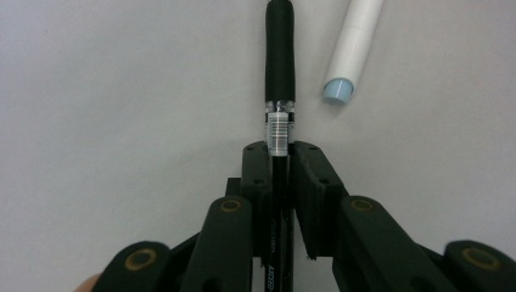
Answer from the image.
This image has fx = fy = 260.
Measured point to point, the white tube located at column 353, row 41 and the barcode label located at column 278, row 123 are 0.047 m apart.
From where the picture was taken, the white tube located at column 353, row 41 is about 0.102 m away.
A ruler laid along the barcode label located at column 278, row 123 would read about 0.014 m.
